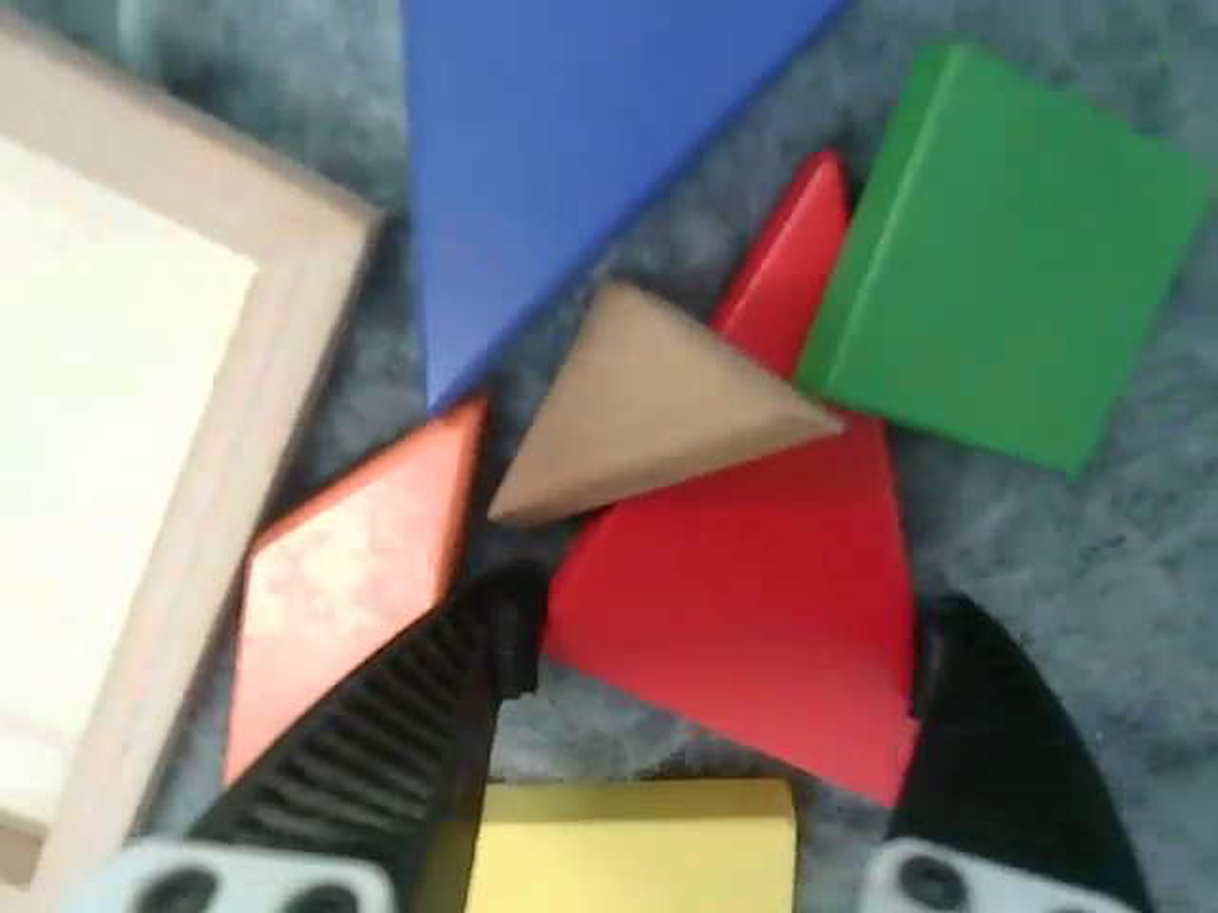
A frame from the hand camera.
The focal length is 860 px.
Prompt: gripper aperture needed for the green square?
Response: 1.4 inches.

Prompt: From the tan triangle seen at (648,407), how far is the green square seen at (1000,257)?
Response: 1.5 inches.

Prompt: which is nearer, the red triangle seen at (743,609) or the green square
Response: The green square.

Prompt: Please determine how far apart the big blue triangle seen at (573,155) and the red triangle seen at (743,609) are.
Response: 2.3 inches.

